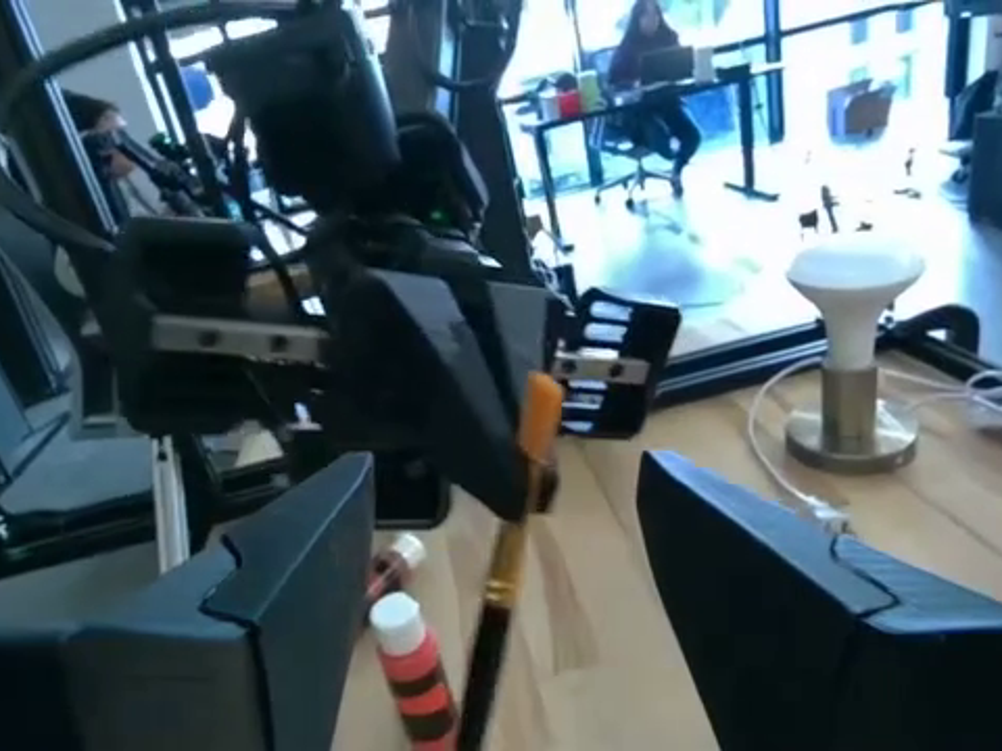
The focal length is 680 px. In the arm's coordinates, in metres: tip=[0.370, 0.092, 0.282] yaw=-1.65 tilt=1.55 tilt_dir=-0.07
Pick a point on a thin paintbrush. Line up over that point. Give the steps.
Thin paintbrush: pixel (541, 409)
Spot straight below the gripper: below the picture
Gap right in the picture ≈ 0.005 m
Gap up in the picture ≈ 0.049 m
Picture right, in the arm's axes = (cos(yaw), sin(yaw)) = (cos(-1.65), sin(-1.65)) = (-0.079, -0.997)
Picture up, in the arm's axes = (-sin(yaw), cos(yaw)) = (0.997, -0.079)
Move = gap right × picture right + gap up × picture up = 0.005 × (-0.079, -0.997) + 0.049 × (0.997, -0.079) = (0.048, -0.009) m
Target = tip + move = (0.370, 0.092) + (0.048, -0.009) = (0.418, 0.083) m
Distance to move = √(0.048² + (-0.009)²) = 0.049 m
Already lined up (within 0.02 m)? 0.049 ≥ 0.02, so no
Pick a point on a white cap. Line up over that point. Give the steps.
White cap: pixel (393, 614)
Spot straight below the gripper: below the picture
Gap right in the picture ≈ -0.100 m
Gap up in the picture ≈ 0.201 m
Picture right, in the arm's axes = (cos(yaw), sin(yaw)) = (cos(-1.65), sin(-1.65)) = (-0.079, -0.997)
Picture up, in the arm's axes = (-sin(yaw), cos(yaw)) = (0.997, -0.079)
Move = gap right × picture right + gap up × picture up = -0.100 × (-0.079, -0.997) + 0.201 × (0.997, -0.079) = (0.208, 0.084) m
Target = tip + move = (0.370, 0.092) + (0.208, 0.084) = (0.578, 0.176) m
Distance to move = √(0.208² + 0.084²) = 0.224 m
Already lined up (within 0.02 m)? 0.224 ≥ 0.02, so no
